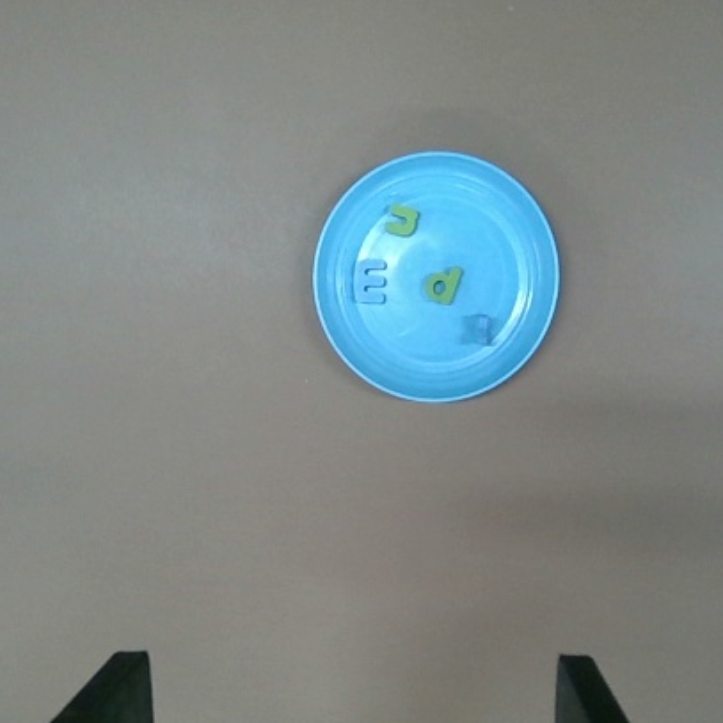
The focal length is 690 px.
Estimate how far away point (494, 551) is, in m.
0.63
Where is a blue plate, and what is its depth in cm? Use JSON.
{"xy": [436, 276], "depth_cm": 57.6}
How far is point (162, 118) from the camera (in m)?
0.57
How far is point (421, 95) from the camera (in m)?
0.56
